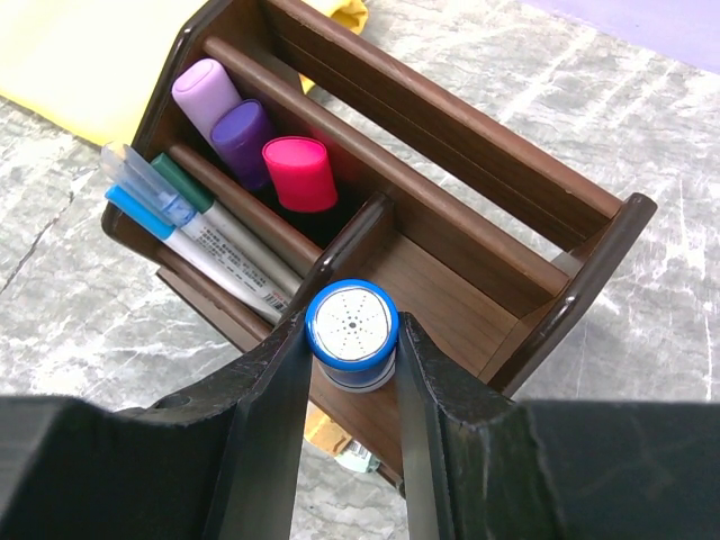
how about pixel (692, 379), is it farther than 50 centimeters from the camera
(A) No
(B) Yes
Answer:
(A) No
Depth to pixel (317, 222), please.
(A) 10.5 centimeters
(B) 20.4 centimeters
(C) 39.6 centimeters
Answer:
(B) 20.4 centimeters
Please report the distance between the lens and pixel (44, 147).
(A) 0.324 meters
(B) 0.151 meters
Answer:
(A) 0.324 meters
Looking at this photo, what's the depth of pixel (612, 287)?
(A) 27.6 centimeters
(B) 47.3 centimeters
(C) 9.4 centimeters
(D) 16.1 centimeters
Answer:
(A) 27.6 centimeters
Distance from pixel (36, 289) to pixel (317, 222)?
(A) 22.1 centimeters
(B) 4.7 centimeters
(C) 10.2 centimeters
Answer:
(A) 22.1 centimeters
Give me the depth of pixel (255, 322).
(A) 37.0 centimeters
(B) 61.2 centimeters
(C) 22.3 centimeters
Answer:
(C) 22.3 centimeters
